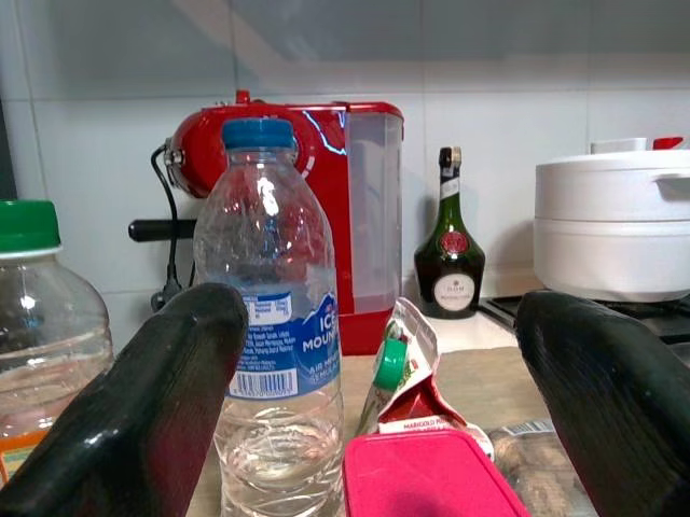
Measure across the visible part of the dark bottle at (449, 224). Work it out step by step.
Actual size ≈ 23.1 cm
Endpoints: (449, 148), (449, 318)
Size in the image = 318 - 148 = 170 px
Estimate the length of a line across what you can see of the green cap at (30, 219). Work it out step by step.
Actual size ≈ 1.9 cm
Endpoints: (30, 200), (30, 250)
Size in the image = 250 - 200 = 50 px
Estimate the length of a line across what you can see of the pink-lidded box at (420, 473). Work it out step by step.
Actual size ≈ 6.4 cm
Endpoints: (343, 473), (499, 473)
Size in the image = 499 - 343 = 156 px
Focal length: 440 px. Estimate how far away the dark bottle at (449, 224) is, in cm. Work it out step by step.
Depth = focal length × actual size / size in the image = 440 × 23.1 / 170 = 59.8 cm
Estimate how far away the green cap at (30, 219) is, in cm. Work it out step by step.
Depth = focal length × actual size / size in the image = 440 × 1.9 / 50 = 16.7 cm
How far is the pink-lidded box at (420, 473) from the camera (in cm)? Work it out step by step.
Depth = focal length × actual size / size in the image = 440 × 6.4 / 156 = 18.1 cm
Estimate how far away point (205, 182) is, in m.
0.432
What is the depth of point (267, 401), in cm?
17.4
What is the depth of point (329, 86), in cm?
62.8
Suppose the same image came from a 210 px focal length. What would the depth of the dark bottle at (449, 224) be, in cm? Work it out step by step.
Depth = focal length × actual size / size in the image = 210 × 23.1 / 170 = 28.5 cm
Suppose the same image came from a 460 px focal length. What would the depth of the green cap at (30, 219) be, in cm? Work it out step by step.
Depth = focal length × actual size / size in the image = 460 × 1.9 / 50 = 17.5 cm
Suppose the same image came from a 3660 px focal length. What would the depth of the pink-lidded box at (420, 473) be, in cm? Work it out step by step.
Depth = focal length × actual size / size in the image = 3660 × 6.4 / 156 = 150.2 cm
